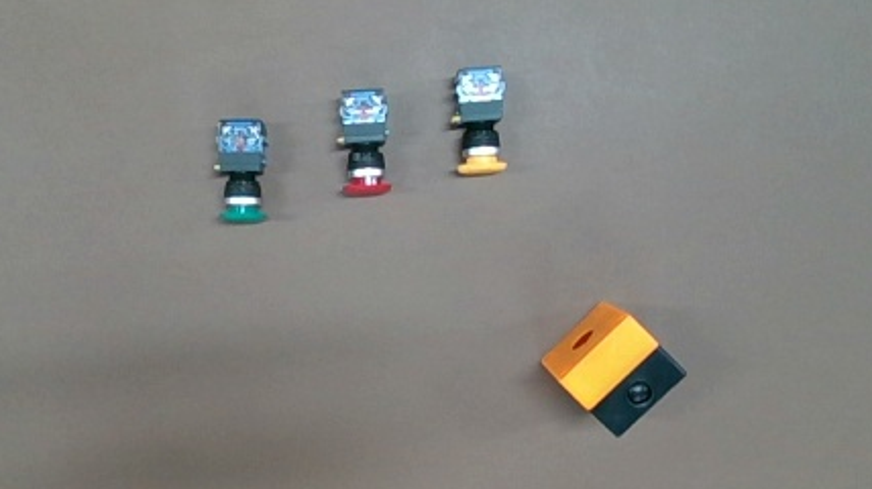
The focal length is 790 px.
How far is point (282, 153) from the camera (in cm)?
63.9
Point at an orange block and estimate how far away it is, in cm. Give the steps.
Location: (610, 343)
Edges: (565, 388), (635, 319)
Span in the image = sqrt((635 - 565)^2 + (388 - 319)^2) = 98 px
Real span ≈ 7.1 cm
Depth = focal length * real span / span in the image = 790 * 7.1 / 98 = 57.2 cm
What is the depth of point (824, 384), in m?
0.658
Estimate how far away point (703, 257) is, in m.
0.641
